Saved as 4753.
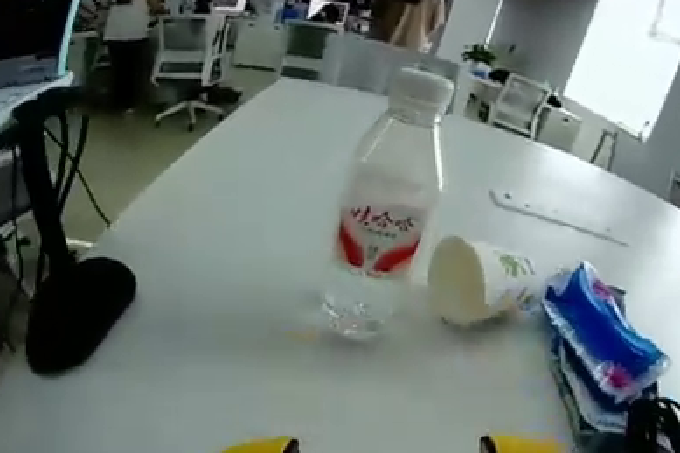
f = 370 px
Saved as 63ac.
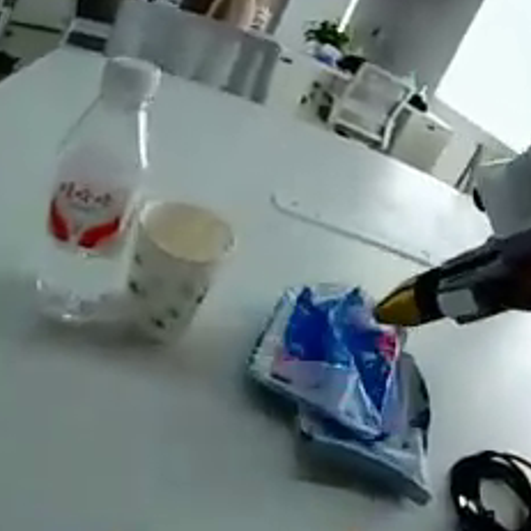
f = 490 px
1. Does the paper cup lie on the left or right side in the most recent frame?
Left
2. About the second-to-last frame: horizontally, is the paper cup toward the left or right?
Right
